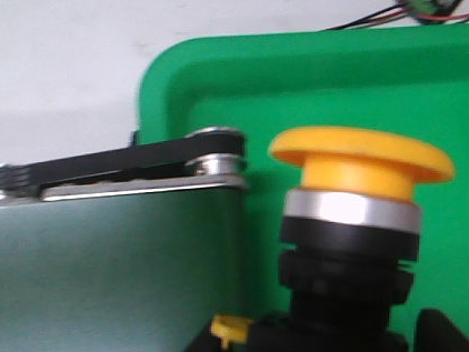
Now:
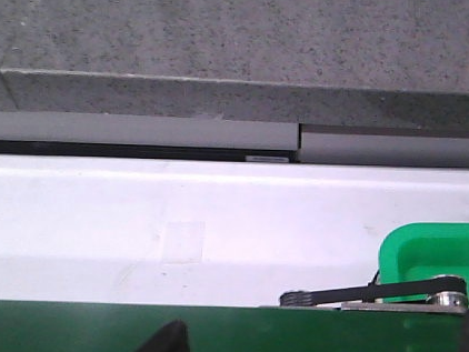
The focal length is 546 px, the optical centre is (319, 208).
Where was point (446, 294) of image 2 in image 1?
[214, 158]
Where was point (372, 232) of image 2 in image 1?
[145, 52]
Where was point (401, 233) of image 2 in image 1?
[173, 57]
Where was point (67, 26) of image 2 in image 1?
out of view
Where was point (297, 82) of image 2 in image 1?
out of view
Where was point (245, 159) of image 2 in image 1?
out of view
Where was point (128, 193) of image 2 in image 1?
out of view
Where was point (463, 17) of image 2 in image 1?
out of view
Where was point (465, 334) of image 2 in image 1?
on the gripper
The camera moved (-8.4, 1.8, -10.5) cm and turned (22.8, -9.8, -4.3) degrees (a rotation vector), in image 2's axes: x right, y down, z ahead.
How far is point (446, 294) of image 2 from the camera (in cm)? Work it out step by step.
In image 1: (214, 158)
Lens distortion: small
Without the rotation = (214, 158) rotated by (-22.8, 9.8, 4.3) degrees = (303, 376)
Shift in x = 303 - 446 = -143 px
Pixels from centre = 303 - 319 = -16 px
Depth = (focal length * move right - pixels from centre * move ahead) / shift = (546 * (-8.4) - (-16) * (-10.5)) / (-143) = (-4586.4 - 168) / (-143) = -4754.4 / (-143) = 33.2 cm
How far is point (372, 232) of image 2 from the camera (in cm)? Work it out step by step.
In image 1: (145, 52)
Lens distortion: small
Without the rotation = (145, 52) rotated by (-22.8, 9.8, 4.3) degrees = (252, 267)
Shift in x = 252 - 372 = -120 px
Pixels from centre = 252 - 319 = -67 px
Depth = (focal length * move right - pixels from centre * move ahead) / shift = (546 * (-8.4) - (-67) * (-10.5)) / (-120) = (-4586.4 - 703.5) / (-120) = -5289.9 / (-120) = 44.1 cm
